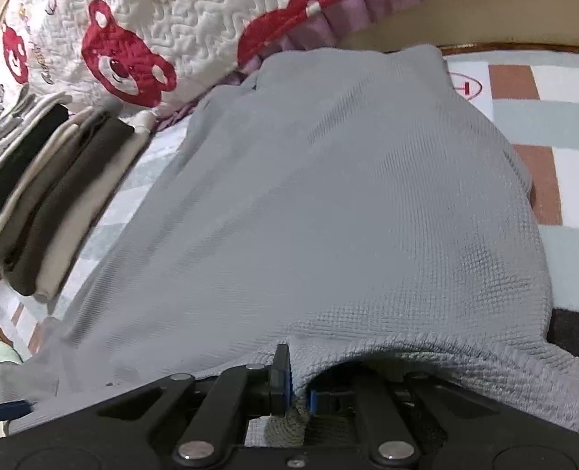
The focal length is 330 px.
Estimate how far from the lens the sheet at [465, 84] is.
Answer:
0.265 m.
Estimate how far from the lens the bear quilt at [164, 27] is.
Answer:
0.424 m.
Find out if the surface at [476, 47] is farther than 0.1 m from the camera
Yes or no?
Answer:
Yes.
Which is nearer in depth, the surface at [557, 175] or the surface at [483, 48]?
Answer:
The surface at [557, 175].
